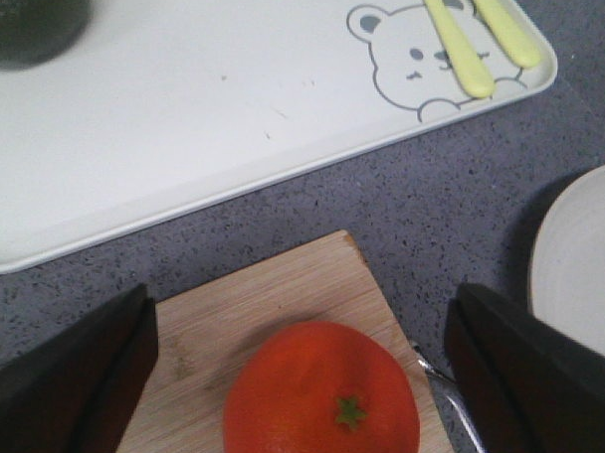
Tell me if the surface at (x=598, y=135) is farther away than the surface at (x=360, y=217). Yep
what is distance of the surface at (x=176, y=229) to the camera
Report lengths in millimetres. About 254 mm from the camera.
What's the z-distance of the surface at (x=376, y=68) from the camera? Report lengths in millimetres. It's about 314 mm away.
